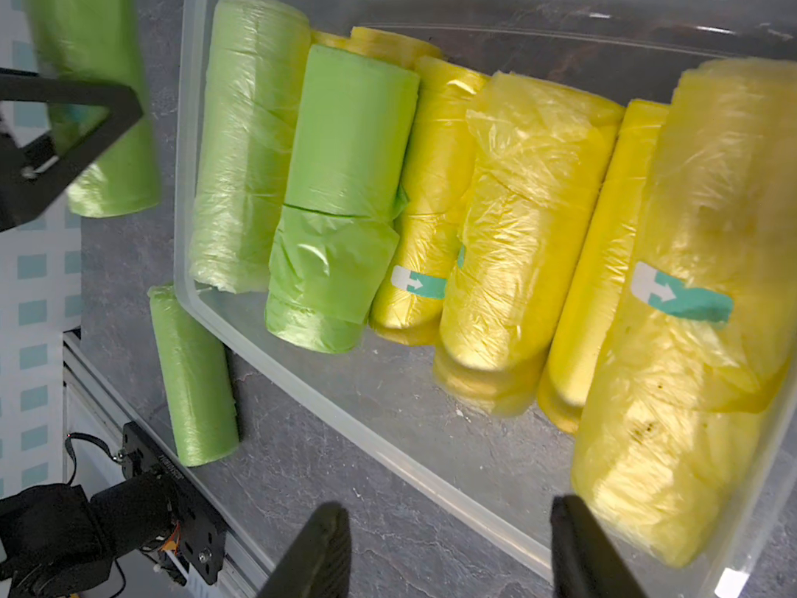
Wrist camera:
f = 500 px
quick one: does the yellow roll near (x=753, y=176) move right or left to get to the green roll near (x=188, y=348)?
left
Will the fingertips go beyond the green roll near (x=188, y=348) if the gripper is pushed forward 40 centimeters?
yes
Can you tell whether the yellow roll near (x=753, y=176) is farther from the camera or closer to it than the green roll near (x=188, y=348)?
closer
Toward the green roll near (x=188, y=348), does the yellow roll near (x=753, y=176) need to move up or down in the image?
down
